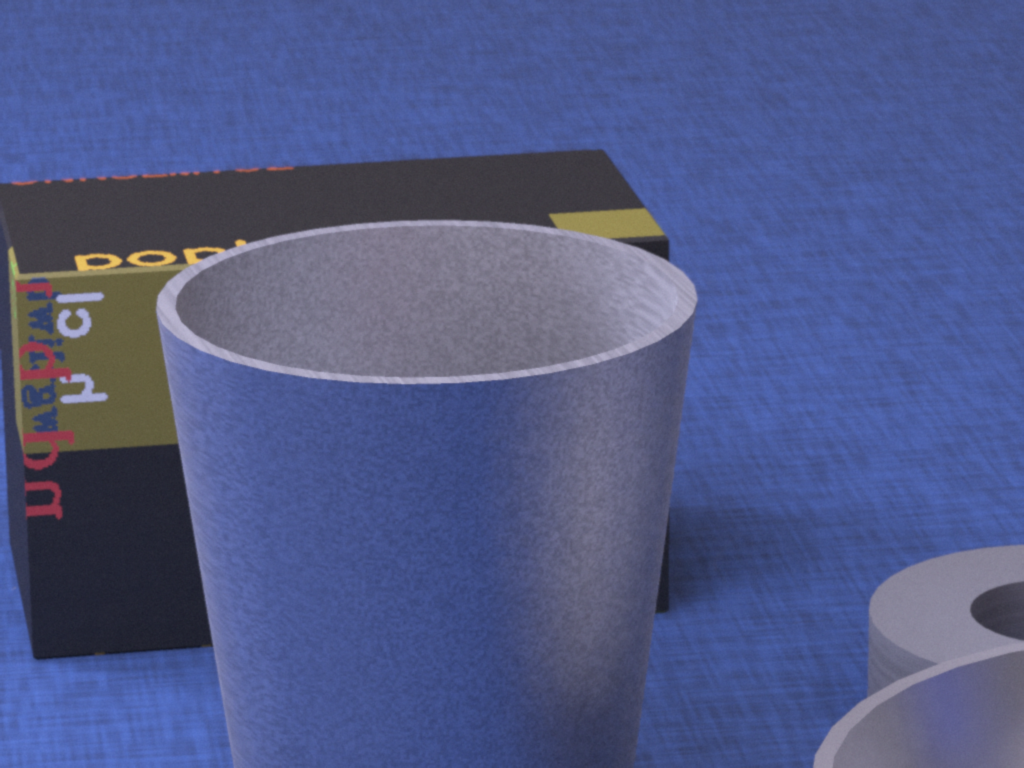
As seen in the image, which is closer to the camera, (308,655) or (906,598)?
(308,655)

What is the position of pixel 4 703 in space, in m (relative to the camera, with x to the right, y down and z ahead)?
(-0.093, 0.058, 0.830)

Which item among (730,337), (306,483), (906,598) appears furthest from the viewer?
(730,337)

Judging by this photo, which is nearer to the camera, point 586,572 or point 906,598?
point 586,572

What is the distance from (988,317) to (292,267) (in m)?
0.323

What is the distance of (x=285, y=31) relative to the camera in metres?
1.301

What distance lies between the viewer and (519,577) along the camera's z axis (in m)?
0.698

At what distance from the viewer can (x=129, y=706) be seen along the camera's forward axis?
2.717ft

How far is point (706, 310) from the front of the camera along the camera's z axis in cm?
104.9

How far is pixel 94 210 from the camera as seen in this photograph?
0.864 metres

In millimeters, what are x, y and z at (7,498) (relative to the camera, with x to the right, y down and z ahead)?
(-100, 23, 904)

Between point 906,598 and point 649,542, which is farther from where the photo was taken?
point 906,598

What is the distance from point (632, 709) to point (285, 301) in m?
0.090

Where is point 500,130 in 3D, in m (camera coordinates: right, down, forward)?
(-0.003, -0.067, 1.198)

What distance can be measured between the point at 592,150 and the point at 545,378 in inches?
8.67

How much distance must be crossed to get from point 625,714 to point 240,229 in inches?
6.43

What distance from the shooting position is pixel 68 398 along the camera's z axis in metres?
0.834

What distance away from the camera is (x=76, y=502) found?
841mm

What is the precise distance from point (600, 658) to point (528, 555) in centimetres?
2.7

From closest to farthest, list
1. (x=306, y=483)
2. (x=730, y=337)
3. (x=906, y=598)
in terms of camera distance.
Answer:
1. (x=306, y=483)
2. (x=906, y=598)
3. (x=730, y=337)

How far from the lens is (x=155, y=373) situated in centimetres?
83.5

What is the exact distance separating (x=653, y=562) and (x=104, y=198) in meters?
0.191

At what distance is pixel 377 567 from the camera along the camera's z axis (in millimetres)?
695
